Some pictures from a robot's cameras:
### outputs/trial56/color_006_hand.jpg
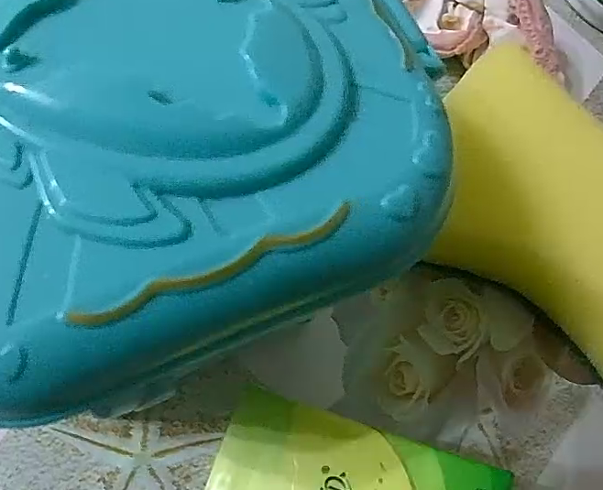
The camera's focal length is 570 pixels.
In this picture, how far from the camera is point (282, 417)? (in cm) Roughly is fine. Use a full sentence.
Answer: The camera is separated from point (282, 417) by 10 cm.
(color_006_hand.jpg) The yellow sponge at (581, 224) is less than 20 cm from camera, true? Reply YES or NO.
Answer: YES.
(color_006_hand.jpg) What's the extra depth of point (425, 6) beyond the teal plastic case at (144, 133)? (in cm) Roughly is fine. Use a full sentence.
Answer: Seen from the camera, point (425, 6) lies further off than the teal plastic case at (144, 133) by about 12 cm.
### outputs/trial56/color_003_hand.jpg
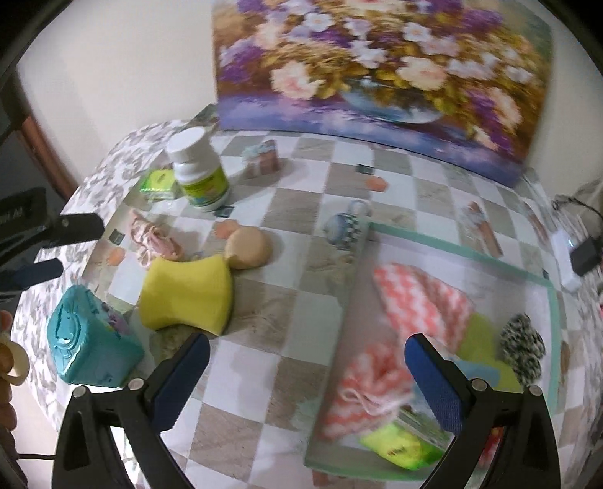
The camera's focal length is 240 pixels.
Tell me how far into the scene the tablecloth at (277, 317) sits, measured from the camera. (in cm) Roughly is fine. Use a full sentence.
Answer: The tablecloth at (277, 317) lies at roughly 21 cm from the camera.
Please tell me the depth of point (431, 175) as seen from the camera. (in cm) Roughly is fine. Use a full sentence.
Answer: The camera is separated from point (431, 175) by 31 cm.
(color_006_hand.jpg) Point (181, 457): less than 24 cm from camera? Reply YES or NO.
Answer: YES.
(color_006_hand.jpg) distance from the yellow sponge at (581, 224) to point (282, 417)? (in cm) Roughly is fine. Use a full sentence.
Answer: A straight line from the yellow sponge at (581, 224) to point (282, 417) would be 10 cm long.
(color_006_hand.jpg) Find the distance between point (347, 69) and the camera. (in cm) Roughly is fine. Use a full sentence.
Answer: Point (347, 69) sits 7 cm from the camera.
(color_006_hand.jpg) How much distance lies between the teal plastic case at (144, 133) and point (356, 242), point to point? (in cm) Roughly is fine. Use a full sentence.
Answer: The real-world distance between the teal plastic case at (144, 133) and point (356, 242) is approximately 3 cm.
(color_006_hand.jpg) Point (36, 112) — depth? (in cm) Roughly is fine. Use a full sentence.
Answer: The camera depth at point (36, 112) is 6 cm.
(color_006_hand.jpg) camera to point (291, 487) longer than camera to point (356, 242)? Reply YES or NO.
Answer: YES.
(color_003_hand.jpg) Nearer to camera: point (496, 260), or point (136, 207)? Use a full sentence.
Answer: For point (496, 260) versus point (136, 207), closer to the camera is point (496, 260).
